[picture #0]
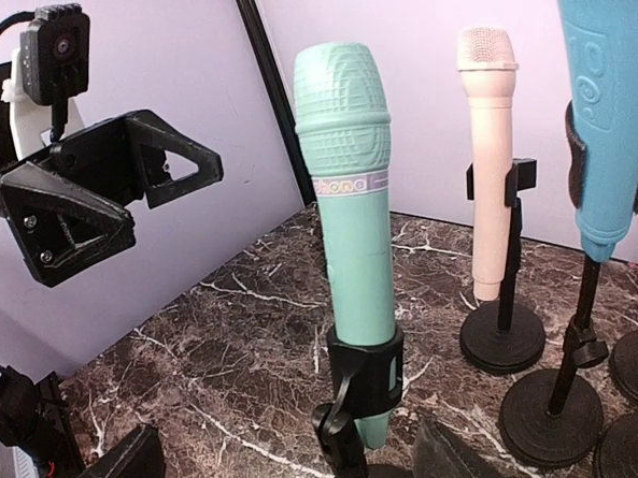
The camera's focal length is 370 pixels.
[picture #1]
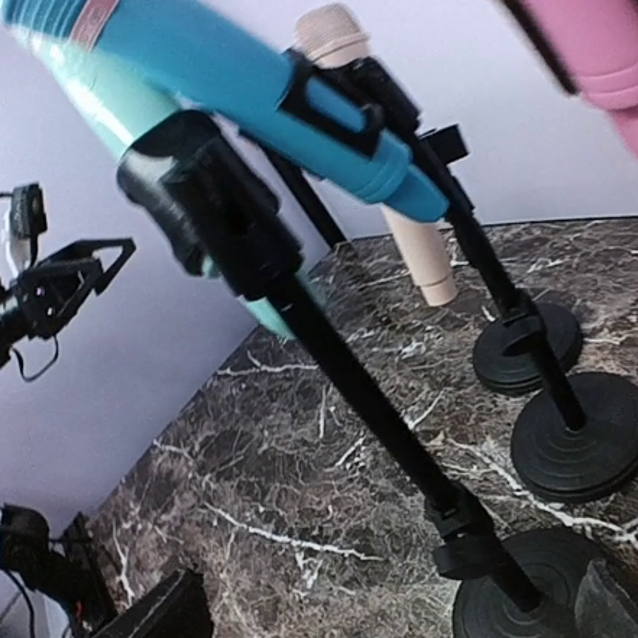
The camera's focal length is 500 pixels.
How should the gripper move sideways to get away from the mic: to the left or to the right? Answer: right
